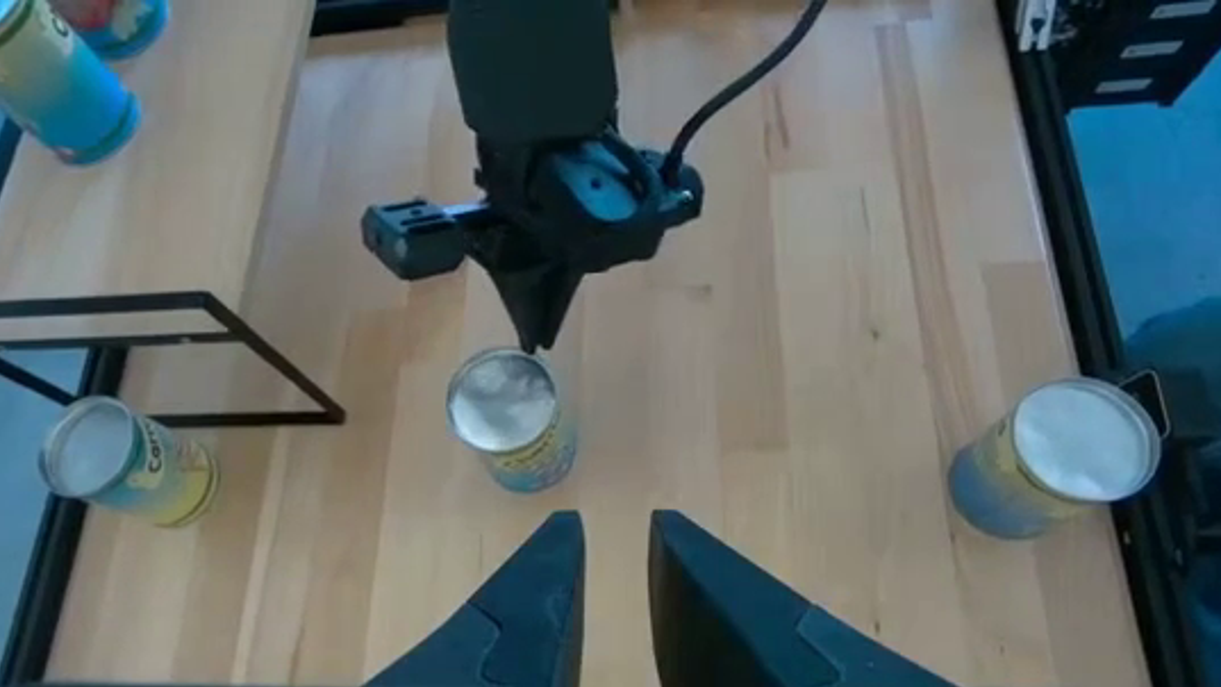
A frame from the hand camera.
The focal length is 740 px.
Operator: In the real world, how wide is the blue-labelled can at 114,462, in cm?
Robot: 6.1 centimetres
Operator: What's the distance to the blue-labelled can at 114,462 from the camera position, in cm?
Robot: 46.6 centimetres
